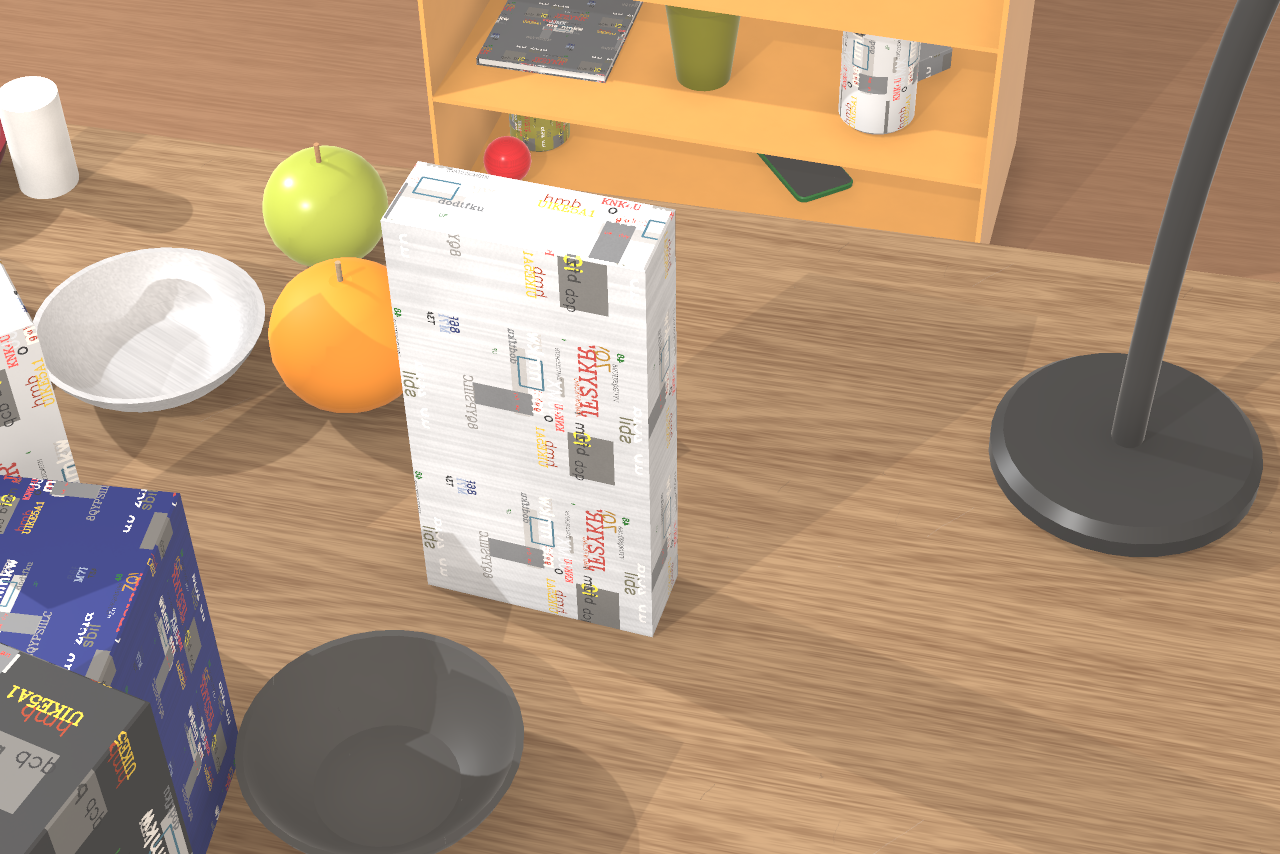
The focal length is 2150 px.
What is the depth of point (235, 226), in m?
1.064
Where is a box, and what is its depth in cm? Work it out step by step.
Pixel: (539, 391)
Endpoints: (404, 399), (676, 398)
Size in the image = sqrt((676 - 404)^2 + (399 - 398)^2) = 272 px
True size: about 10.4 cm
Distance from the camera = focal length * true size / size in the image = 2150 * 10.4 / 272 = 82.2 cm
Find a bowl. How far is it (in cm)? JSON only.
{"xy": [149, 328], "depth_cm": 100.5}
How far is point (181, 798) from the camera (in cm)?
76.6
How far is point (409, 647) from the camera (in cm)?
83.6
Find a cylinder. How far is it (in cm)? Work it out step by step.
Pixel: (38, 137)
Endpoints: (22, 77), (52, 197)
Size in the image = sqrt((52 - 22)^2 + (197 - 77)^2) = 124 px
True size: about 6.1 cm
Distance from the camera = focal length * true size / size in the image = 2150 * 6.1 / 124 = 105.8 cm
